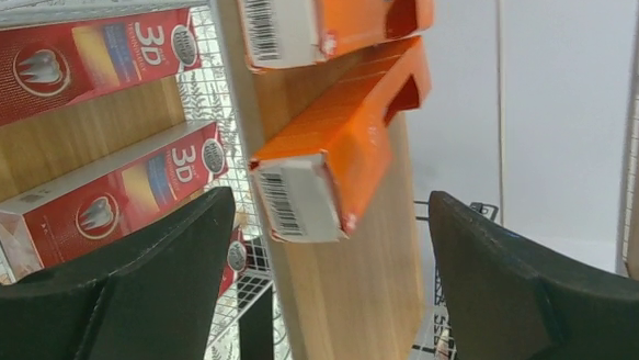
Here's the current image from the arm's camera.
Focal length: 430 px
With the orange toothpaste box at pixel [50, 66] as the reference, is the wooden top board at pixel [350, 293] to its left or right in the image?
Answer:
right
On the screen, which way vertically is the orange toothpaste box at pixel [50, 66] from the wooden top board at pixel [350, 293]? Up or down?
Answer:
up
